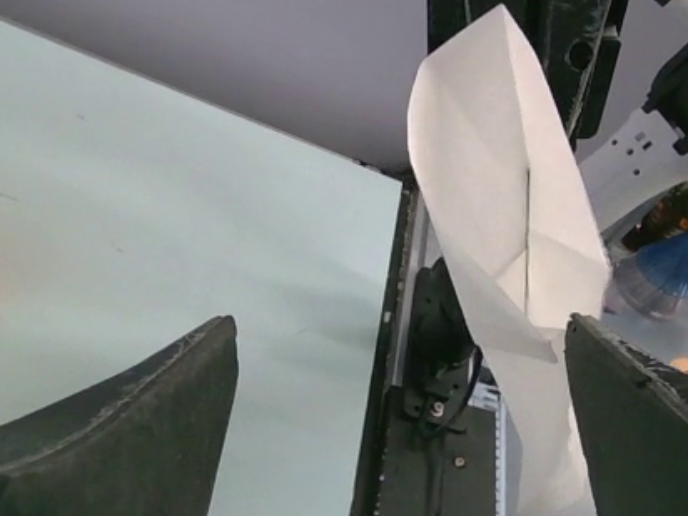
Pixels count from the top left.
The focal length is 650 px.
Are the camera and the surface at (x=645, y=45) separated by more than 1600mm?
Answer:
nope
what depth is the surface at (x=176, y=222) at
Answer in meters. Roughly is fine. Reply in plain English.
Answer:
The surface at (x=176, y=222) is at a depth of 0.70m.
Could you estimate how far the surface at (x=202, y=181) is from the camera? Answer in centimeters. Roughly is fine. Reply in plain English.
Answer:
The surface at (x=202, y=181) lies at roughly 75cm from the camera.
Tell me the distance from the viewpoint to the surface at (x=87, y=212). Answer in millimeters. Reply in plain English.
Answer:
Seen from the camera, the surface at (x=87, y=212) lies at a depth of 670mm.
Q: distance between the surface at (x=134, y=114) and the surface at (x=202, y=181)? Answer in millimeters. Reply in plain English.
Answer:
The straight-line distance between the surface at (x=134, y=114) and the surface at (x=202, y=181) is 120mm.
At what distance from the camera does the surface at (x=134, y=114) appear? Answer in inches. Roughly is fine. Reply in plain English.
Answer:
Measured from the camera, the surface at (x=134, y=114) is 31in away.
